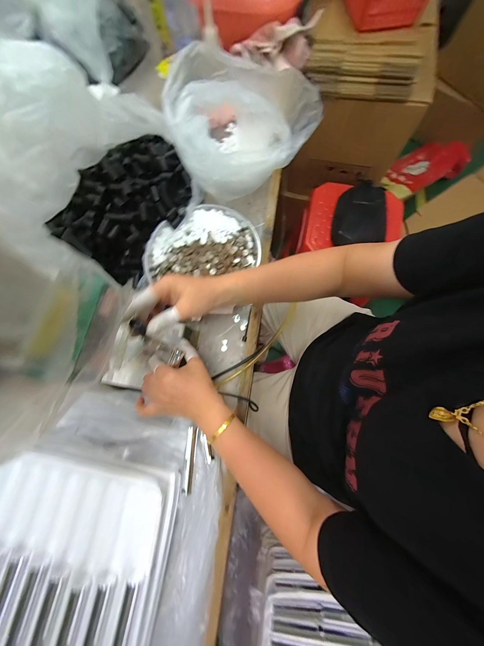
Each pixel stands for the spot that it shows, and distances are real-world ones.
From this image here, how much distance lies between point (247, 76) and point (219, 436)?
0.62 meters

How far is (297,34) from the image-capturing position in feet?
1.61

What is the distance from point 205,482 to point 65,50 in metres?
0.99

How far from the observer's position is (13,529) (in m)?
0.31

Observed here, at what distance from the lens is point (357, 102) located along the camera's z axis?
0.57 metres

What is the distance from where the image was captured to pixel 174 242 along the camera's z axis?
0.46 meters

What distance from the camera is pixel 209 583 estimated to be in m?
0.32

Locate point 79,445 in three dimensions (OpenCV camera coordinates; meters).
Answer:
(-0.247, 0.186, 0.340)

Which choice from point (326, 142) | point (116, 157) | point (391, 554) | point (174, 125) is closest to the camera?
point (391, 554)

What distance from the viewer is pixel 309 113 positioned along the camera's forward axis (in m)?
0.43

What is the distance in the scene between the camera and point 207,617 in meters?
0.32

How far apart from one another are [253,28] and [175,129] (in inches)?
15.89

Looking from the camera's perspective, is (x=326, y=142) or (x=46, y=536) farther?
(x=326, y=142)

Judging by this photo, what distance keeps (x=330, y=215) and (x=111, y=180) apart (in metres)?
0.60

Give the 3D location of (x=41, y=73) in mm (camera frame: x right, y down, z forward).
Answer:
(-224, -279, 250)

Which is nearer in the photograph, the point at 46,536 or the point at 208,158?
the point at 46,536

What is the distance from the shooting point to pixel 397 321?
259 millimetres

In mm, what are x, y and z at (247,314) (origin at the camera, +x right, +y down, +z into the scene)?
(11, -18, 456)

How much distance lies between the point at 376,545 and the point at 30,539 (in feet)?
1.42

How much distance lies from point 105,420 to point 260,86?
0.66m

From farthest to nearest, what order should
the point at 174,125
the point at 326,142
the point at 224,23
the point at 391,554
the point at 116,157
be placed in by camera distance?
1. the point at 326,142
2. the point at 224,23
3. the point at 116,157
4. the point at 174,125
5. the point at 391,554

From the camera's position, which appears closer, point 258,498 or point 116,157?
point 258,498

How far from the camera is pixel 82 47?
53.1cm
